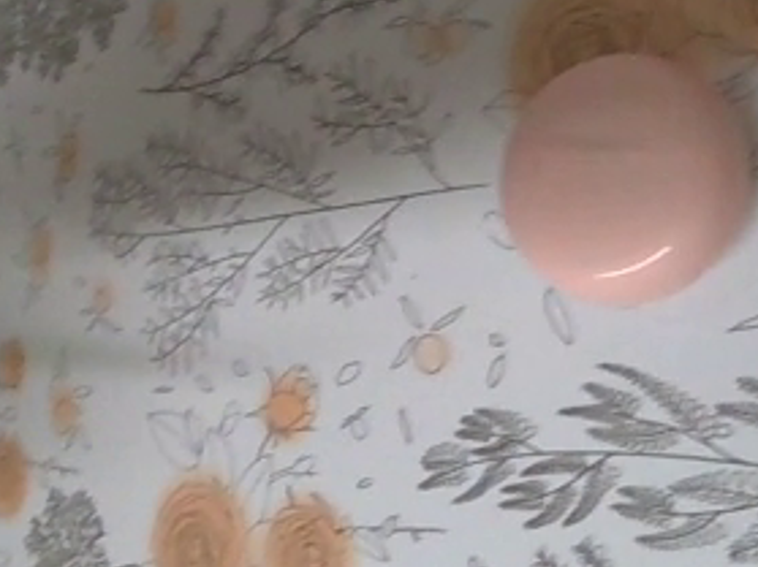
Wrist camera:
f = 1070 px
The gripper's maximum opening is 2 cm. Is the pale pink round case at [626, 172] narrow enough to go between the fingers? Yes or no?
=> no
Which horizontal direction must the pale pink round case at [626, 172] itself travel to be centred in the picture?
=> left
